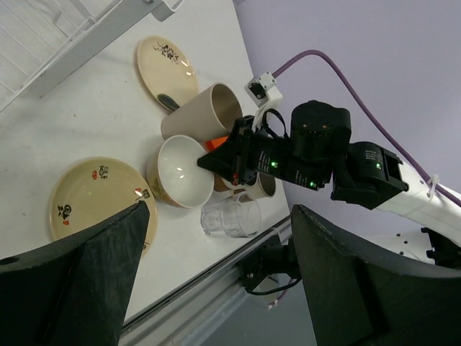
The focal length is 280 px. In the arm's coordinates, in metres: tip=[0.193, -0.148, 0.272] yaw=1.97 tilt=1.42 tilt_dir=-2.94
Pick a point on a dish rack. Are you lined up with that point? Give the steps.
Dish rack: at (42, 32)
Spot straight below the gripper: (20, 253)
Offset right in the image: about -0.059 m (measured in the arm's xy plane; from this camera angle, the point appears right of the landing spot)
Offset up in the image: about 0.272 m
Image right, in the arm's axes = (cos(yaw), sin(yaw)) = (cos(1.97), sin(1.97)) = (-0.389, 0.921)
Image up, in the arm's axes = (-sin(yaw), cos(yaw)) = (-0.921, -0.389)
Move = offset right * image right + offset up * image up = -0.059 * (-0.389, 0.921) + 0.272 * (-0.921, -0.389) = (-0.228, -0.160) m
Target = tip + move = (0.193, -0.148) + (-0.228, -0.160) = (-0.035, -0.308) m
Length of the move = sqrt((-0.228)^2 + (-0.160)^2) = 0.279 m
Lined up (within 0.02 m)? 0.279 >= 0.02, so no
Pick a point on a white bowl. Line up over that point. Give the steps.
White bowl: at (176, 180)
Spot straight below the gripper: (20, 253)
Offset right in the image: about 0.195 m
Offset up in the image: about 0.152 m
Image right, in the arm's axes = (cos(yaw), sin(yaw)) = (cos(1.97), sin(1.97)) = (-0.389, 0.921)
Image up, in the arm's axes = (-sin(yaw), cos(yaw)) = (-0.921, -0.389)
Move = offset right * image right + offset up * image up = 0.195 * (-0.389, 0.921) + 0.152 * (-0.921, -0.389) = (-0.216, 0.120) m
Target = tip + move = (0.193, -0.148) + (-0.216, 0.120) = (-0.023, -0.028) m
Length of the move = sqrt((-0.216)^2 + 0.120^2) = 0.247 m
Lined up already (within 0.02 m)? 0.247 >= 0.02, so no
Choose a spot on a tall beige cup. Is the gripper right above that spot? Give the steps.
Tall beige cup: at (205, 119)
Spot straight below the gripper: (20, 253)
Offset right in the image: about 0.157 m
Offset up in the image: about 0.219 m
Image right, in the arm's axes = (cos(yaw), sin(yaw)) = (cos(1.97), sin(1.97)) = (-0.389, 0.921)
Image up, in the arm's axes = (-sin(yaw), cos(yaw)) = (-0.921, -0.389)
Move = offset right * image right + offset up * image up = 0.157 * (-0.389, 0.921) + 0.219 * (-0.921, -0.389) = (-0.263, 0.059) m
Target = tip + move = (0.193, -0.148) + (-0.263, 0.059) = (-0.070, -0.089) m
Length of the move = sqrt((-0.263)^2 + 0.059^2) = 0.270 m
Lined up (within 0.02 m)? 0.270 >= 0.02, so no
